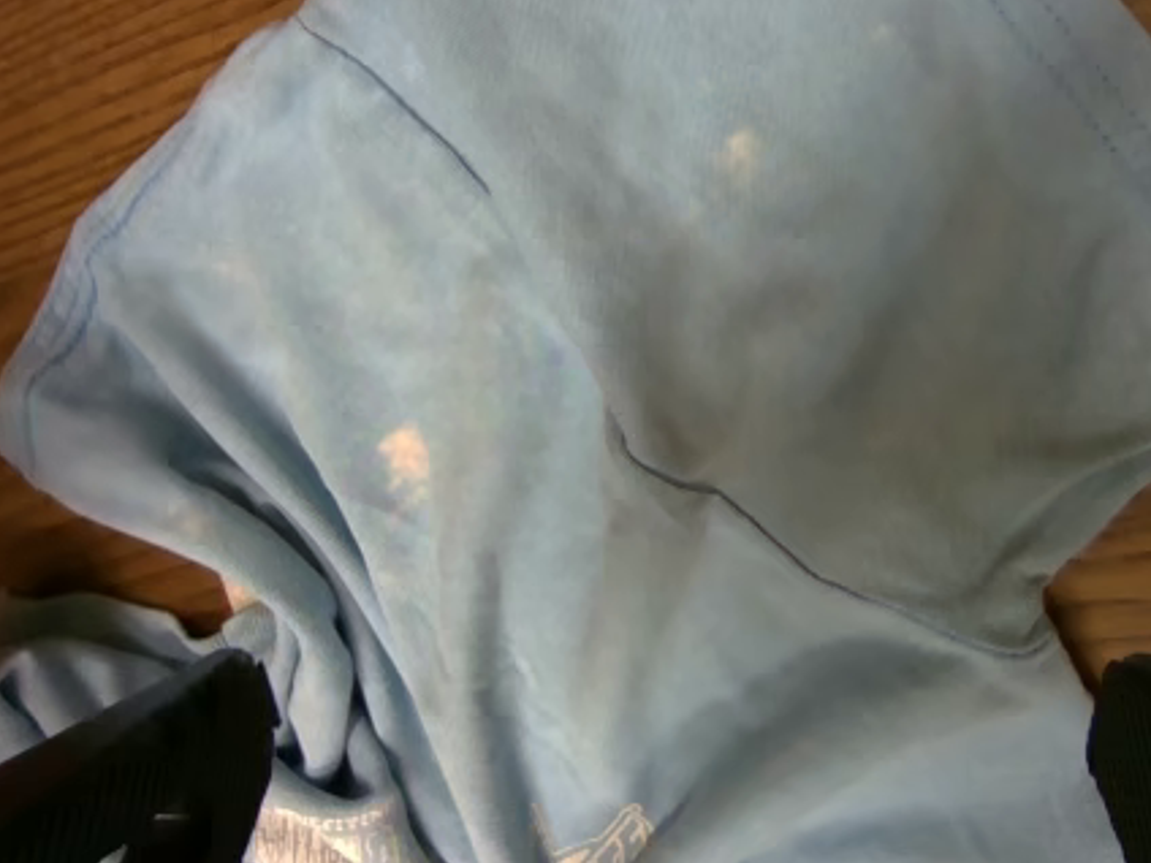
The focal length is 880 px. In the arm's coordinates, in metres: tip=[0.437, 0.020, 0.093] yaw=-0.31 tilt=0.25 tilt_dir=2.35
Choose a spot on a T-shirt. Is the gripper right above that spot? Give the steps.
T-shirt: at (669, 289)
Going straight down, the gripper lands at: (788, 402)
Error right in the picture ≈ -0.026 m
Error up in the picture ≈ 0.023 m
Picture right, in the arm's axes = (cos(yaw), sin(yaw)) = (cos(-0.31), sin(-0.31)) = (0.952, -0.305)
Picture up, in the arm's axes = (-sin(yaw), cos(yaw)) = (0.305, 0.952)
Move = error right * picture right + error up * picture up = -0.026 * (0.952, -0.305) + 0.023 * (0.305, 0.952) = (-0.018, 0.030) m
New position = tip + move = (0.437, 0.020) + (-0.018, 0.030) = (0.419, 0.050) m
Length of the move = sqrt((-0.018)^2 + 0.030^2) = 0.035 m
Lined up (within 0.02 m)? 0.035 >= 0.02, so no
